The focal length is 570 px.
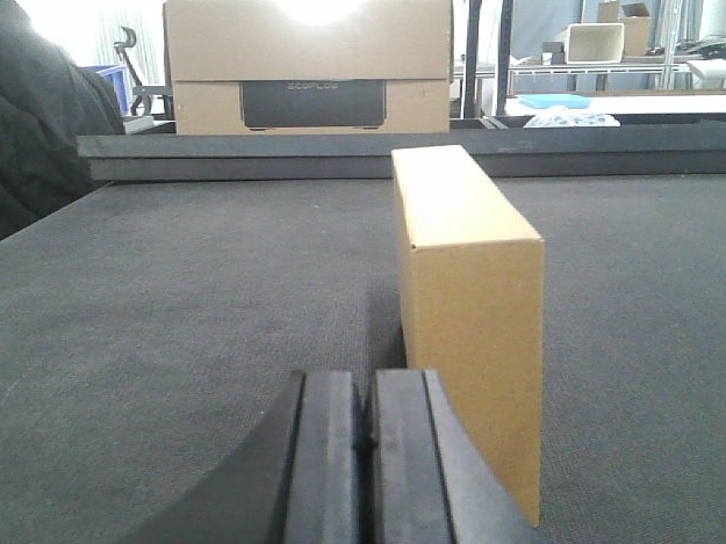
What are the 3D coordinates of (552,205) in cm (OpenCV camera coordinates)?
(27.0, -9.5, 82.7)

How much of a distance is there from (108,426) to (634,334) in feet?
1.307

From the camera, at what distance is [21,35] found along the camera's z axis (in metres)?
1.154

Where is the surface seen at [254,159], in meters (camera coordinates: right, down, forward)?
(-0.190, -0.198, 0.998)

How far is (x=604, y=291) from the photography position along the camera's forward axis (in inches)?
21.73

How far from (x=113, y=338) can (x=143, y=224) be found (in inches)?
13.45

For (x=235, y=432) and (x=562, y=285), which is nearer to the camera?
(x=235, y=432)

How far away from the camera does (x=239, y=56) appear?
958mm

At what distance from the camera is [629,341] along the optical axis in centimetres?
46.4

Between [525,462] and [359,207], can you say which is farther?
[359,207]

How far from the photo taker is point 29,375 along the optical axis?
433mm

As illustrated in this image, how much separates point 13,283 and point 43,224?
9.19 inches

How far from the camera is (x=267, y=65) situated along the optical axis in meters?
0.962

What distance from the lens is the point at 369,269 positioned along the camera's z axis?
0.611 m

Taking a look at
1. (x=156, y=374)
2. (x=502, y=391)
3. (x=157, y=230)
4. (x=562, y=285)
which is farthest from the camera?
(x=157, y=230)

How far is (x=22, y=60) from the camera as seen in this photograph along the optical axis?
1.136 m
